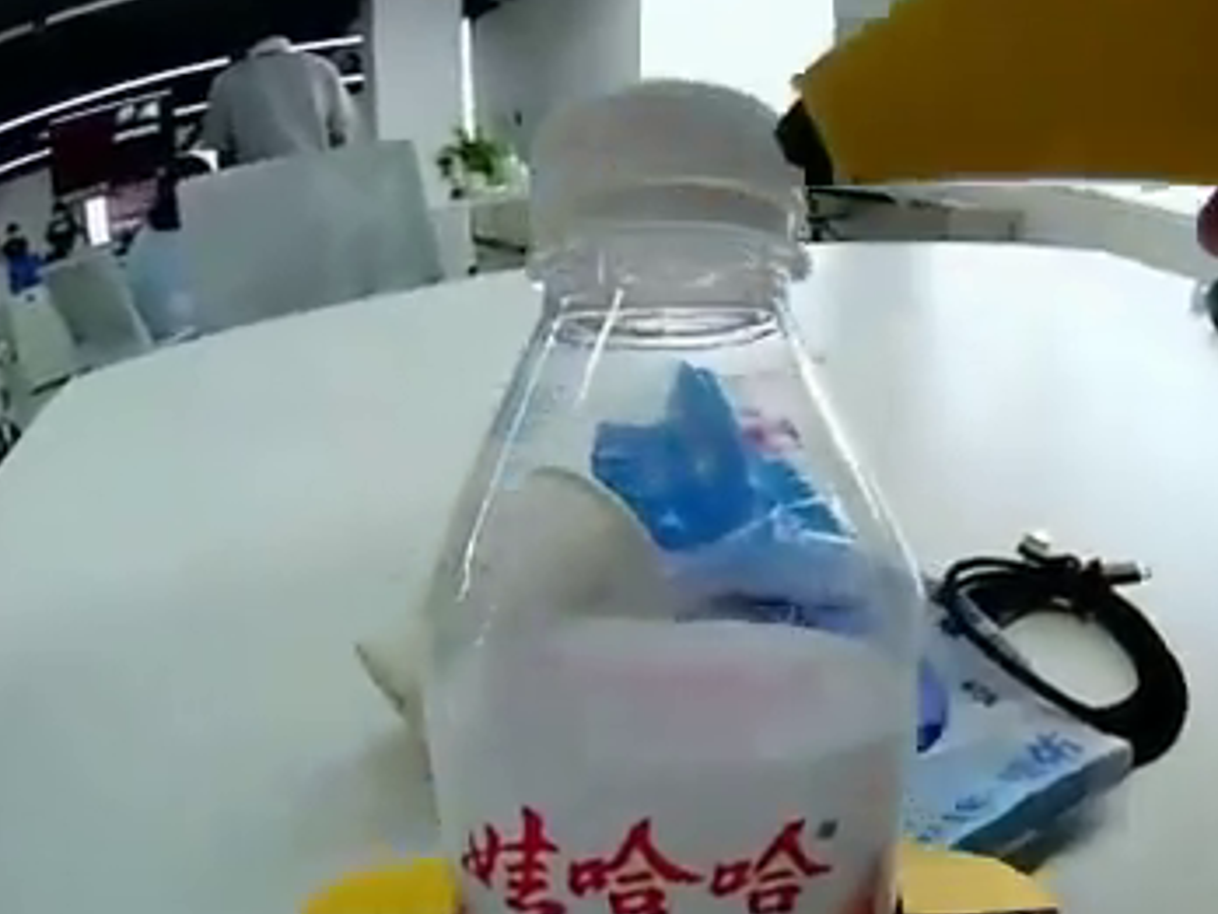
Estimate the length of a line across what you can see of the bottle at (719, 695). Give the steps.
Physical size ≈ 5.3 cm
Edges: (428, 695), (915, 695)
Size in the image = 915 - 428 = 487 px
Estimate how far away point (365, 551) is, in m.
0.34
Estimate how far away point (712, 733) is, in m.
0.07
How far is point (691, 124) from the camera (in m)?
0.07
